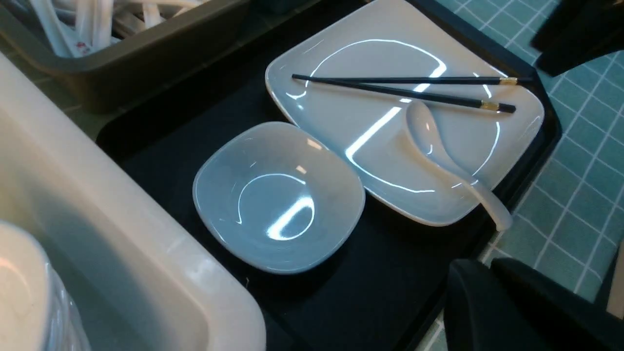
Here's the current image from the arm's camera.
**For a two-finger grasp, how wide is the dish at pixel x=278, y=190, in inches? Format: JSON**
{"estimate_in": 4.9}

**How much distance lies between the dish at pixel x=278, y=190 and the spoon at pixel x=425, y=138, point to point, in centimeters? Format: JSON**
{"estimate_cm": 15.5}

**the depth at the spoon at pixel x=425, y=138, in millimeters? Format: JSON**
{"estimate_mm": 427}

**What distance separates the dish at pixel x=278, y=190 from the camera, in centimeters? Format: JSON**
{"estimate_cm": 38.0}

